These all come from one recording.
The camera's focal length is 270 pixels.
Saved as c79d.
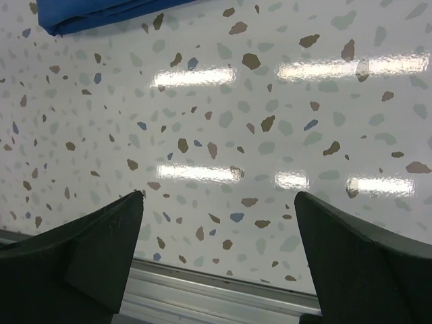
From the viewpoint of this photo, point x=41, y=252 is 6.7 centimeters away.
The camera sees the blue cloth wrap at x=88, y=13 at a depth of 29.9 centimeters.
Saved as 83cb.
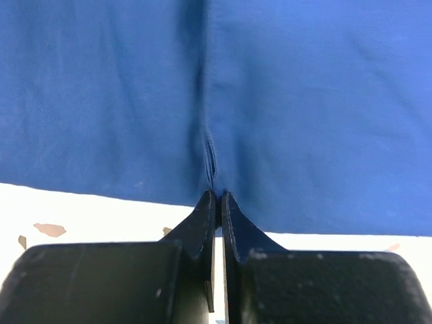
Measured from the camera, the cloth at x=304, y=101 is 15.7 centimeters away.
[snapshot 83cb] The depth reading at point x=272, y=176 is 17.2 centimeters.
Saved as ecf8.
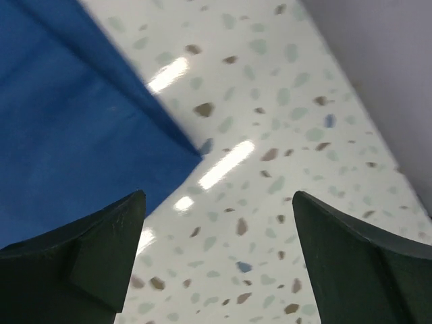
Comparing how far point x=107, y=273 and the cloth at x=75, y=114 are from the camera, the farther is the cloth at x=75, y=114.
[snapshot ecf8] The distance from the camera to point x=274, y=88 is 27.9 centimeters.
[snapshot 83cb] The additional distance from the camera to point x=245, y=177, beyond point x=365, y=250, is 13.7 centimeters.
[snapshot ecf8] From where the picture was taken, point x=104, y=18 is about 23.0 centimeters away.
